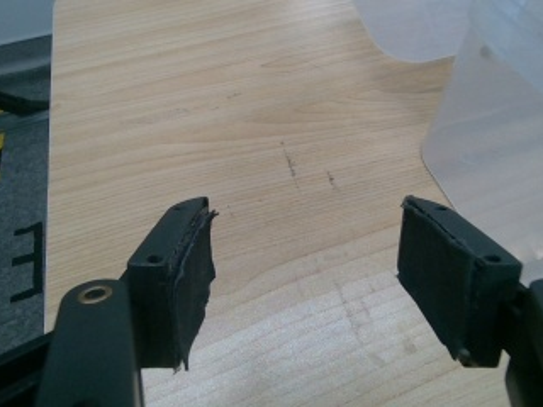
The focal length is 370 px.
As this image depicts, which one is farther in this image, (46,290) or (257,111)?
(257,111)

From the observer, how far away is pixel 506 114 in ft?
0.519

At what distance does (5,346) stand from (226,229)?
0.811 meters

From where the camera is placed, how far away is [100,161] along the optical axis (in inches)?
9.51

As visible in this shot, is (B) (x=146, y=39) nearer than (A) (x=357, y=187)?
No

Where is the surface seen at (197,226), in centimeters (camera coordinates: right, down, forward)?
(-1.8, 0.6, 8.9)

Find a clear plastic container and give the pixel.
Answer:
[535, 128]

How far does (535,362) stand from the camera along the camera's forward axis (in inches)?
2.47

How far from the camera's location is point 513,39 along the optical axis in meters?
0.140

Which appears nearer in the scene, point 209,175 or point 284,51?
point 209,175

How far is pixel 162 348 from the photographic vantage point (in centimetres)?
7.4

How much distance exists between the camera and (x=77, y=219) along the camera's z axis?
0.218m

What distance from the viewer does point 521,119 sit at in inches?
5.94

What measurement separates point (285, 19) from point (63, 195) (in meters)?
0.231

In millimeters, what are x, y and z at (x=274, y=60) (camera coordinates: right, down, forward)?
(2, -113, 291)

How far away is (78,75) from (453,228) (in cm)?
30.5

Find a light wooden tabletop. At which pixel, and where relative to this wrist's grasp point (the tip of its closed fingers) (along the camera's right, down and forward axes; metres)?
(231, 109), offset (-0.037, -0.075, 0.149)

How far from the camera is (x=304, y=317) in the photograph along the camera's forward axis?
0.595 feet
